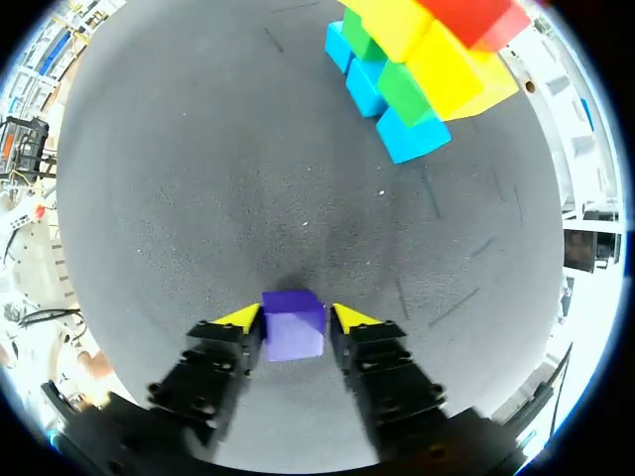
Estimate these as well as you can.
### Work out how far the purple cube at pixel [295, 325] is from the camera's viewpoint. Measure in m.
~0.092 metres

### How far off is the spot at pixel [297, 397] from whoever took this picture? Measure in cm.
~12.8 centimetres

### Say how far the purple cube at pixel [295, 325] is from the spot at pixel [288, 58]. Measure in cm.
~17.3 centimetres

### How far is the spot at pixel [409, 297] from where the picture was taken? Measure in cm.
~12.2 centimetres

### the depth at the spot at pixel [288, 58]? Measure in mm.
~114 millimetres

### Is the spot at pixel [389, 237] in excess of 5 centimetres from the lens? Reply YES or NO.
YES

